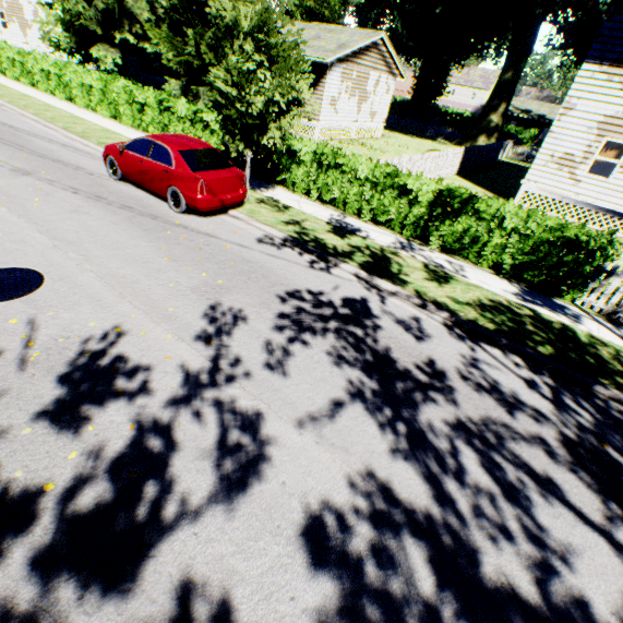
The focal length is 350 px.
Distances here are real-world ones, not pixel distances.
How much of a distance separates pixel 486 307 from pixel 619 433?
325 centimetres

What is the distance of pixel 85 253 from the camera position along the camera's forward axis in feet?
22.9

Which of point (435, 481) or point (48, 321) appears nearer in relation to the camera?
point (435, 481)

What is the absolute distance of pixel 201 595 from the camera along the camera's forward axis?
2989 millimetres

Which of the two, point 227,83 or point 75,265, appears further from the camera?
point 227,83

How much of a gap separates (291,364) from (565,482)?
3.95m

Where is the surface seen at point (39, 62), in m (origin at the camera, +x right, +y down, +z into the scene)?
(-15.32, -14.04, 19.14)

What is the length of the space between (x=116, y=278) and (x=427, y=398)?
587cm

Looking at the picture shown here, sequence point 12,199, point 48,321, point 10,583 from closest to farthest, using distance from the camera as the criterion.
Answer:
point 10,583
point 48,321
point 12,199

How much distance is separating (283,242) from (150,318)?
4361 mm

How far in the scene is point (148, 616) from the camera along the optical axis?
2.82 meters

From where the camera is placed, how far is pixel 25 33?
34.3 m

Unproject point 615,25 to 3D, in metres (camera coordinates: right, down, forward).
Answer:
(11.76, -11.08, 13.52)

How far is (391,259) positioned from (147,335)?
6270mm

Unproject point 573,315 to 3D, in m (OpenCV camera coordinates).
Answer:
(6.22, 0.09, 8.42)

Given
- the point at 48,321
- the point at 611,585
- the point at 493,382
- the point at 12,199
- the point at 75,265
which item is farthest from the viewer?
the point at 12,199

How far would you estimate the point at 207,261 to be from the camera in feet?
25.0

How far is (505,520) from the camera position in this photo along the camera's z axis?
4046 millimetres

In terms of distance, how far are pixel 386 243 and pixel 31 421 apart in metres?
8.76

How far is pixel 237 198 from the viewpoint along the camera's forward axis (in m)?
9.70

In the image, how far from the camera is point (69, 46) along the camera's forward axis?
2500 centimetres

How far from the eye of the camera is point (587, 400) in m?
6.10

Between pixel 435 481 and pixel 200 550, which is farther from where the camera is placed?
pixel 435 481
